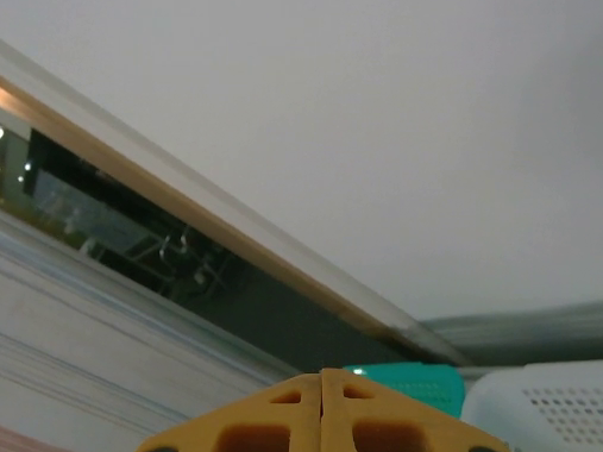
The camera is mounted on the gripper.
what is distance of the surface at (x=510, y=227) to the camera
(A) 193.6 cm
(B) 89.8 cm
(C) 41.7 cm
C
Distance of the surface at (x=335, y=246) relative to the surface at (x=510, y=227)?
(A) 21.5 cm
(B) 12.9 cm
A
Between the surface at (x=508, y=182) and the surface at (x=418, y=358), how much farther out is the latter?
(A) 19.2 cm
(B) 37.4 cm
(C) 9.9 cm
B
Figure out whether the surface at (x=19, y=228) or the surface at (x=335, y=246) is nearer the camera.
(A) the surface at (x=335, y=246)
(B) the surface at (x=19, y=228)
A
